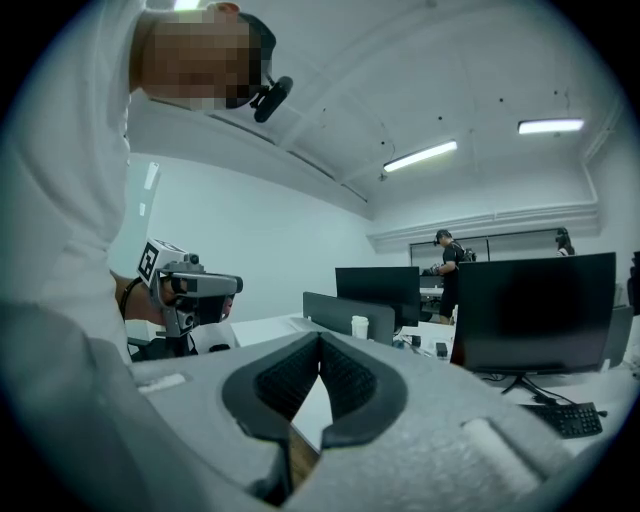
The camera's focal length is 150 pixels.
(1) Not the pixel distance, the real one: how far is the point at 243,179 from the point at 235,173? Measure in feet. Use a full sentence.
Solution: A string stretched from the point at 243,179 to the point at 235,173 would measure 0.5ft.
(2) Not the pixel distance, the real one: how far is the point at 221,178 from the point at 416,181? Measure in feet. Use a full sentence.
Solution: A string stretched from the point at 221,178 to the point at 416,181 would measure 13.1ft.
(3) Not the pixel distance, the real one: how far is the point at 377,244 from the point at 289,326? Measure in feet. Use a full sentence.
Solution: A string stretched from the point at 377,244 to the point at 289,326 would measure 11.6ft.
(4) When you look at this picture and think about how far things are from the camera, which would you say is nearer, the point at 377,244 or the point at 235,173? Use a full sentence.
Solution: Checking the point at 377,244 against the point at 235,173, the one with less depth is the point at 235,173.
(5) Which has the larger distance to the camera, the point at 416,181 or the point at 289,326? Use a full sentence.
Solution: Of the two, the point at 416,181 and the point at 289,326, the farther is the point at 416,181.
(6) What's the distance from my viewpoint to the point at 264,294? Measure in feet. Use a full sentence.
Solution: The camera is separated from the point at 264,294 by 6.2ft.
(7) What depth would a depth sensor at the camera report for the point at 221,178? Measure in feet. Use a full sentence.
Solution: Along the camera's viewing axis, the point at 221,178 is 5.4ft out.
